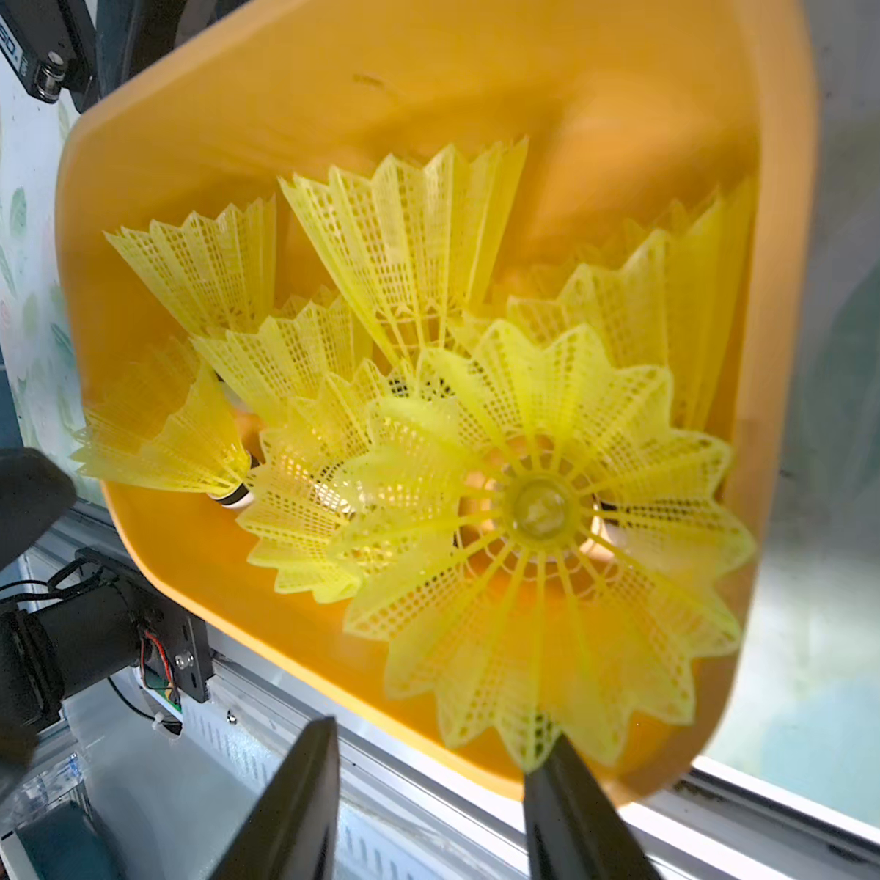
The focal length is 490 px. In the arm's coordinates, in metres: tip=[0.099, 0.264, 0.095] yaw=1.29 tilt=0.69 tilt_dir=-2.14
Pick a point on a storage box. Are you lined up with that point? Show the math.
Storage box: at (392, 67)
Spot straight below the gripper: (582, 559)
Offset right in the picture ≈ -0.045 m
Offset up in the picture ≈ 0.126 m
Picture right, in the arm's axes = (cos(yaw), sin(yaw)) = (cos(1.29), sin(1.29)) = (0.277, 0.961)
Picture up, in the arm's axes = (-sin(yaw), cos(yaw)) = (-0.961, 0.277)
Move = offset right · picture right + offset up · picture up = -0.045 · (0.277, 0.961) + 0.126 · (-0.961, 0.277) = (-0.134, -0.008) m
Target = tip + move = (0.099, 0.264) + (-0.134, -0.008) = (-0.035, 0.256) m
Length of the move = √((-0.134)² + (-0.008)²) = 0.134 m
Lined up (within 0.02 m)? 0.134 ≥ 0.02, so no
